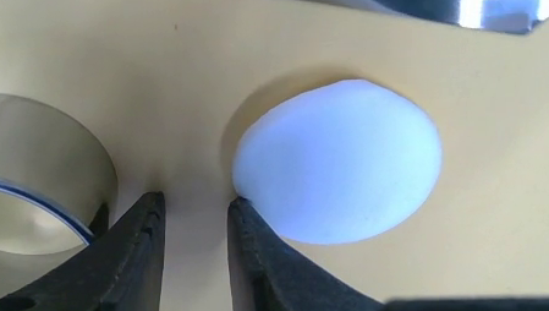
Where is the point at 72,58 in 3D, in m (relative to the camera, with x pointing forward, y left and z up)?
(0.118, 0.047, 0.023)

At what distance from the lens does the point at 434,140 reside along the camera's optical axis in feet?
0.458

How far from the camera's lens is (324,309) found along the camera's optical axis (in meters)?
0.074

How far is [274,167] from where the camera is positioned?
0.448 ft

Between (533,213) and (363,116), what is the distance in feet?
0.221

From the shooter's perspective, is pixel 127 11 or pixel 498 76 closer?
pixel 127 11

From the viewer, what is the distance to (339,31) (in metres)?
0.123

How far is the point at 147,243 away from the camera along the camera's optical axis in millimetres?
108

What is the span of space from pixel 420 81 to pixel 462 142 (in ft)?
0.077

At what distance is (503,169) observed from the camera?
15.3 centimetres

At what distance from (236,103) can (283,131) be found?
0.013 m

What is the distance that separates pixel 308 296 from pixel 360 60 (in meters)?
0.067

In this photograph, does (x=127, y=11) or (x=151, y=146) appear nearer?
(x=127, y=11)

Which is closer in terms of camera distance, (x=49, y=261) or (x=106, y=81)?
(x=106, y=81)

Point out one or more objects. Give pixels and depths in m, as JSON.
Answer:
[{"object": "round white dumpling wrapper", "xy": [338, 159], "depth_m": 0.136}]

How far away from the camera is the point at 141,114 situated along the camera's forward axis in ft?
0.425

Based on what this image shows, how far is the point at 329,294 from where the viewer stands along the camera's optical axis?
0.081m

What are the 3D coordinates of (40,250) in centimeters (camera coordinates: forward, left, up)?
(14.9, 6.9, -2.8)
